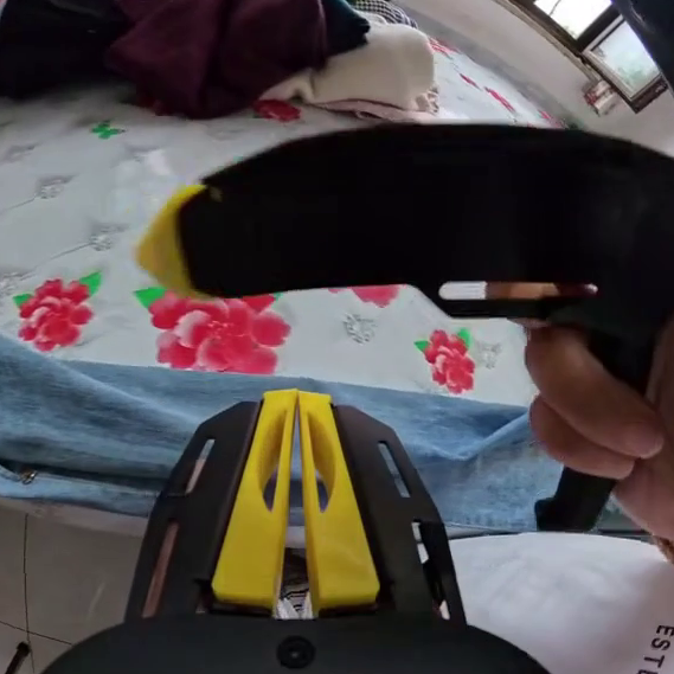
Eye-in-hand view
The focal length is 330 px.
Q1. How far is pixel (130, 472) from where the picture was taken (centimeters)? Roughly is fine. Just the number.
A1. 19

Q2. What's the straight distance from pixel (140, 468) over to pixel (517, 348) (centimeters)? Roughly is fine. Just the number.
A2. 47

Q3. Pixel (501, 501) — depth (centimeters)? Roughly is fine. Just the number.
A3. 33

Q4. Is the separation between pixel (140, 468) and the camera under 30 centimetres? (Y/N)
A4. Y

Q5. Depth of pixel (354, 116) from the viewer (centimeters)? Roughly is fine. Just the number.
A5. 53

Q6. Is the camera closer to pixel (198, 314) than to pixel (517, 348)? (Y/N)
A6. Y

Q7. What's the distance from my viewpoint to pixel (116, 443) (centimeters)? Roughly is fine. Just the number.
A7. 19

